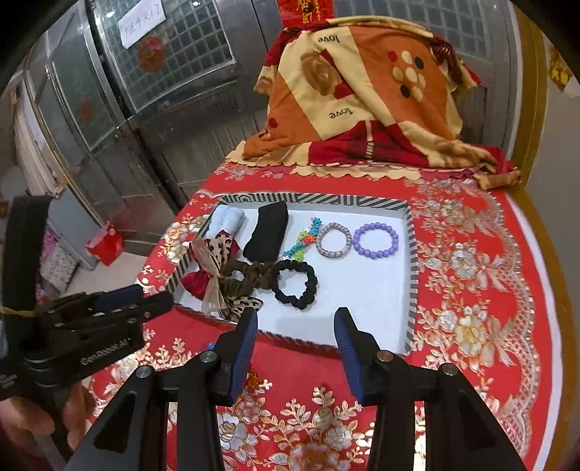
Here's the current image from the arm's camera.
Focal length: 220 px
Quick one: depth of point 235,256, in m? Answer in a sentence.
From the lens, point 235,256 is about 0.350 m away.

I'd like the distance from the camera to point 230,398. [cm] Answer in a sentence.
The z-distance from the camera to point 230,398 is 6.4 cm.

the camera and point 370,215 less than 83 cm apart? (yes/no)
Yes.

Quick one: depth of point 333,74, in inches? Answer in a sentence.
Point 333,74 is at a depth of 16.3 in.

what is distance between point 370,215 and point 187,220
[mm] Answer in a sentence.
The Euclidean distance from point 370,215 to point 187,220 measures 370 mm.

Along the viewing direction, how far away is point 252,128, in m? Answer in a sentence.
The range from the camera to point 252,128 is 0.750 m.

